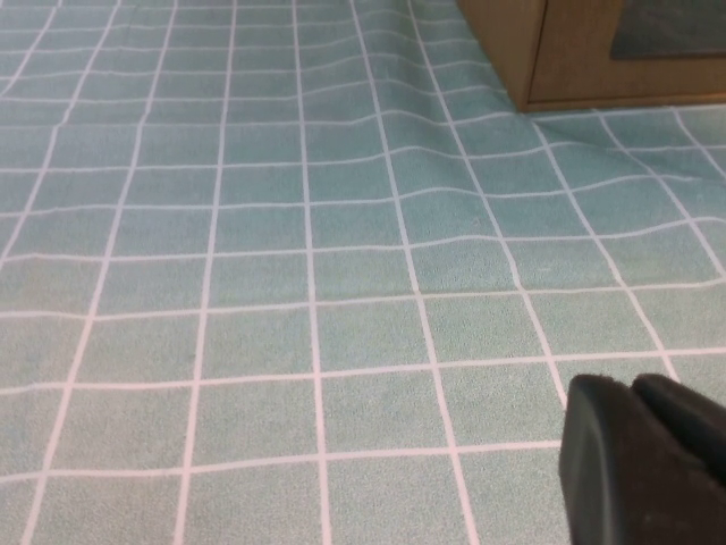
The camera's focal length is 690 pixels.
Prompt: what is distance of pixel (393, 499) to the camera
[cm] Just the number.
Response: 12.8

Prompt: what is distance of pixel (551, 260) to the camera
[cm] Just the number.
Response: 18.2

Prompt: what is distance of pixel (28, 474) to the camera
[cm] Just the number.
Response: 13.2

